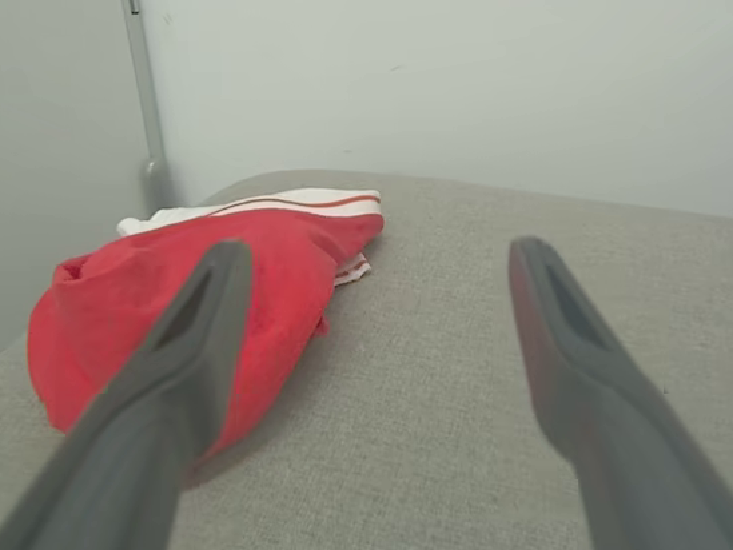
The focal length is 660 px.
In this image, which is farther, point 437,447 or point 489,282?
point 489,282

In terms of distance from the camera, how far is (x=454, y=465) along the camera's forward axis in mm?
283

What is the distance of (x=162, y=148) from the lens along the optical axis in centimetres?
90.5

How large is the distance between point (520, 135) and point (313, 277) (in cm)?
47.5

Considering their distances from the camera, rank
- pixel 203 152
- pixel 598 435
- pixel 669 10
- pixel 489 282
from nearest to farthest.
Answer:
pixel 598 435, pixel 489 282, pixel 669 10, pixel 203 152

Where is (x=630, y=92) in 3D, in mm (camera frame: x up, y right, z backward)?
(190, 276, -654)

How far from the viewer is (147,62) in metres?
0.84

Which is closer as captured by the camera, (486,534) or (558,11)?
(486,534)

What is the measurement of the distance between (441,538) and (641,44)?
55.7 cm

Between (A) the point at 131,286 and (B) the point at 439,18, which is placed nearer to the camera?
(A) the point at 131,286

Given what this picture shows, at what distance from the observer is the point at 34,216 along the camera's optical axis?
2.386 ft

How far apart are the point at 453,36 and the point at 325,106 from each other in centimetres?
18.5

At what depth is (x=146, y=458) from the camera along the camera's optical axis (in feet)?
0.24

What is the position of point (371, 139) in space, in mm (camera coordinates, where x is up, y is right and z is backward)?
(167, 6, -792)

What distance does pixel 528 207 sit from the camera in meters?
0.50

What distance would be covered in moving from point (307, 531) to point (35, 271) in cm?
60.2

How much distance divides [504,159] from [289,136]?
0.28m

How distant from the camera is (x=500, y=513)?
0.26 metres

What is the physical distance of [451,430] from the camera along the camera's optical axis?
299 mm

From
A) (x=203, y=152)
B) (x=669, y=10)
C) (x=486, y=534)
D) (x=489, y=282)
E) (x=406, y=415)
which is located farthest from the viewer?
(x=203, y=152)

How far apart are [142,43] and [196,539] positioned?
725 millimetres

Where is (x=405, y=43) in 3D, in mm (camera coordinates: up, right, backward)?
(262, 43, -715)

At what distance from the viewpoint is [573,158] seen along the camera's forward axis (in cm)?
71.2
